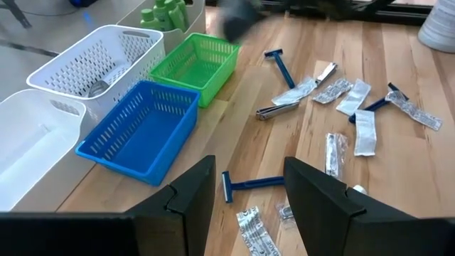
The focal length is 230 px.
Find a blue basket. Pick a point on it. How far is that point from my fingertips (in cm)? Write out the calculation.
Where the fingertips would meet: at (250, 170), depth ≈ 11.0 cm
Blue basket: at (135, 142), depth ≈ 36.2 cm
Forward = object depth − fingertip depth = 36.2 − 11.0 = 25.2 cm
Right of the fingertips ≈ -15.7 cm
Down from the fingertips ≈ 0.1 cm
Distance = √(forward² + right² + down²) = √(25.2² + (-15.7)² + 0.1²) = 29.7 cm
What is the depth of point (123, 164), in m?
0.34
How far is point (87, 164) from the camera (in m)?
0.33
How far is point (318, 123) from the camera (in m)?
0.37
